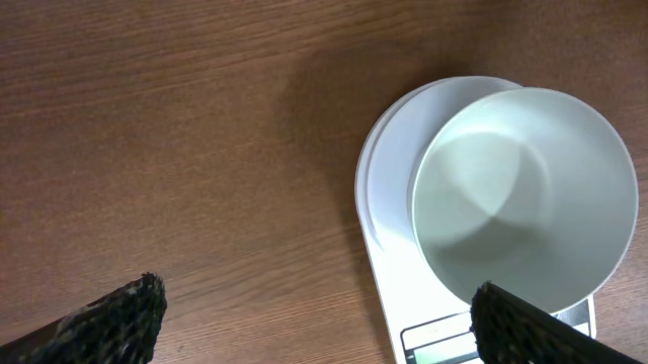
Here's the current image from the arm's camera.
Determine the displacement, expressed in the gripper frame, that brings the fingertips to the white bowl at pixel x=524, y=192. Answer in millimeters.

Measured from the fingertips in the gripper frame, the white bowl at pixel x=524, y=192 lies 130 millimeters to the right, 27 millimeters down and 117 millimeters forward.

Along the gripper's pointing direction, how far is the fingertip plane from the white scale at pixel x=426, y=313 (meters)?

Approx. 0.098 meters.

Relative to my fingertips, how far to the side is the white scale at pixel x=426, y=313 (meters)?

Roughly 0.073 meters to the right for the white scale at pixel x=426, y=313.

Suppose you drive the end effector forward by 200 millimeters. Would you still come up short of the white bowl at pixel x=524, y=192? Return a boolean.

false

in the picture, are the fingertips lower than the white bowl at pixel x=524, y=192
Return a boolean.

True.

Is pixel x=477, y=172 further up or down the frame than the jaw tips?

In the frame, pixel x=477, y=172 appears further up.

